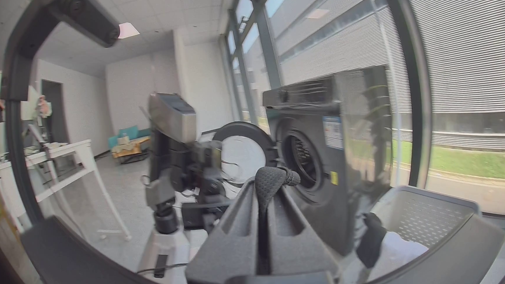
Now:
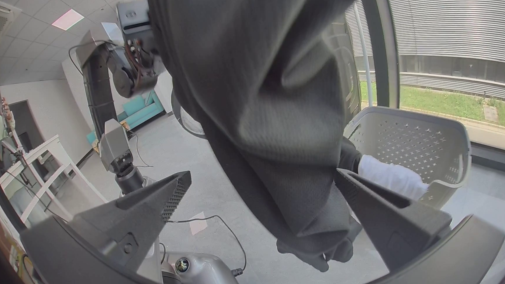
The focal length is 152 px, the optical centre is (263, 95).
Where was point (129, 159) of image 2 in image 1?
[171, 202]
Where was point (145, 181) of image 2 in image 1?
[180, 223]
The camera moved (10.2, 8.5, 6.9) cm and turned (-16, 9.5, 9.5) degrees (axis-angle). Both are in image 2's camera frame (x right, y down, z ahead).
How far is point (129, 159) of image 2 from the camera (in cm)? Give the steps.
Same point in image 1: (171, 202)
Lens distortion: too large to triangulate
Depth ~ 34.8 cm
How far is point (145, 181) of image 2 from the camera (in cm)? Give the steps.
Same point in image 1: (180, 223)
Lens distortion: too large to triangulate
Depth ~ 38.5 cm
